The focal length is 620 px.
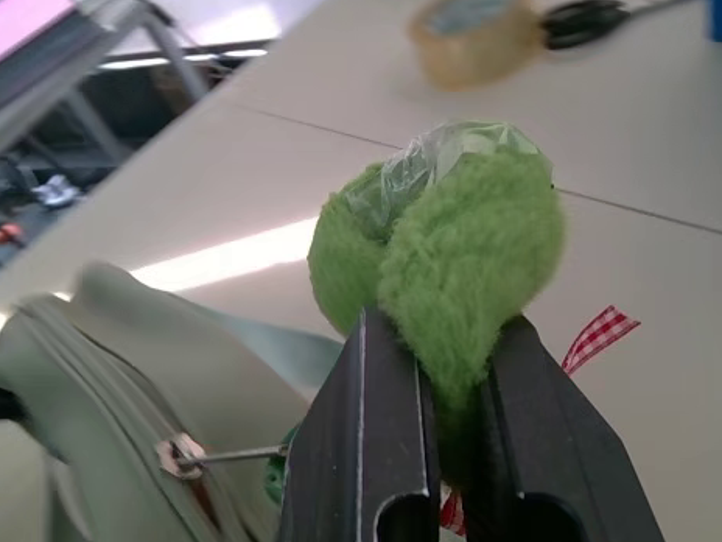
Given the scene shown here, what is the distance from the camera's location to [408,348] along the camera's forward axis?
0.069 metres

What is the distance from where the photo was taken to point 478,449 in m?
0.067

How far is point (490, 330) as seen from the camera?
7.0 cm

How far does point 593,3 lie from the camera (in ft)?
1.553

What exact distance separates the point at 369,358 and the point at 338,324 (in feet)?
0.133

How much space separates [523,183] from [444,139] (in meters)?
0.017

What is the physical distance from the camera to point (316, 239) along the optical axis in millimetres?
108

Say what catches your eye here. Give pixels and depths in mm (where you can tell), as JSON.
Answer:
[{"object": "green plush keychain", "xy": [453, 257], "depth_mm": 73}, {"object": "thin metal link", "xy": [231, 457]}]

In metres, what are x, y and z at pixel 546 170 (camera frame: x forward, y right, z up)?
(0.085, 0.026, 0.014)

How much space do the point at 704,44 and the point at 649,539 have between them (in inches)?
17.70

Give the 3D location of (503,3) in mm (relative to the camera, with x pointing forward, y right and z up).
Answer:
(486, 114, 215)

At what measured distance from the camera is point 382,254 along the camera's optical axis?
93mm

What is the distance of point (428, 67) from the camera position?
0.526m

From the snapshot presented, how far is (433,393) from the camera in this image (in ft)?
0.225
